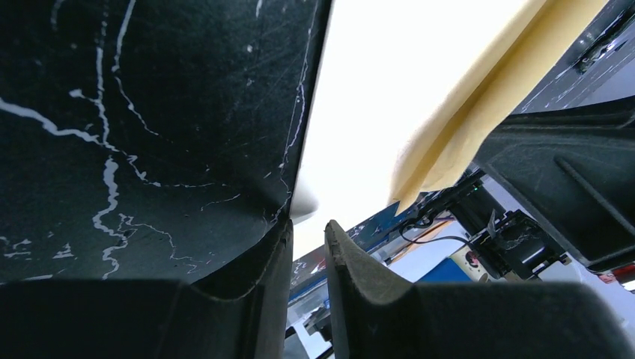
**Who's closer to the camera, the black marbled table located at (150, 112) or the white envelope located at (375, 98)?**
The black marbled table

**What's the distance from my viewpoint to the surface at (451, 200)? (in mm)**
Approx. 461 mm

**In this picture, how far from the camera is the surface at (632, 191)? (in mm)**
Approx. 132 mm

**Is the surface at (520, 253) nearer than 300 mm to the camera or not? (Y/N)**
N

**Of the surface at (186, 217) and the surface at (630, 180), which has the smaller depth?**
The surface at (186, 217)

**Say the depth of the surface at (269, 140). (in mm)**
Approx. 89 mm

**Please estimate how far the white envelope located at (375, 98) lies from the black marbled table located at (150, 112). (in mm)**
Approx. 68 mm

